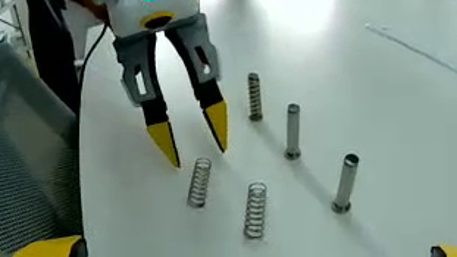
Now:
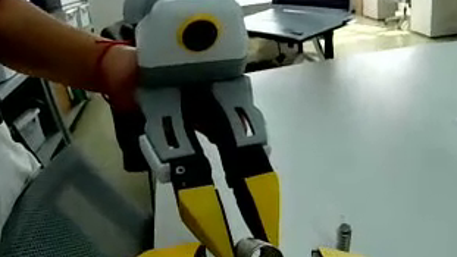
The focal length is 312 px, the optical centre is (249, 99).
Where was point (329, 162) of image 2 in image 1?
[245, 57]
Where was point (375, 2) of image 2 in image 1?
out of view
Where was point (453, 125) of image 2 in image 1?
[363, 30]
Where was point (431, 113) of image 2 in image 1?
[342, 23]
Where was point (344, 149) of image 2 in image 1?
[258, 47]
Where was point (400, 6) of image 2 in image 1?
out of view
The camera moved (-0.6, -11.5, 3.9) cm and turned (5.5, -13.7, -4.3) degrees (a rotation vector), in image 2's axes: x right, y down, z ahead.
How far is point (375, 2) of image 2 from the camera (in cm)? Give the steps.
Match in image 1: out of view, so can't triangulate
Estimated depth ≈ 408.5 cm
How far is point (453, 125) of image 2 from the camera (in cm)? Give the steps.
Match in image 1: (363, 30)
Lens distortion: too large to triangulate
Estimated depth ≈ 50.8 cm
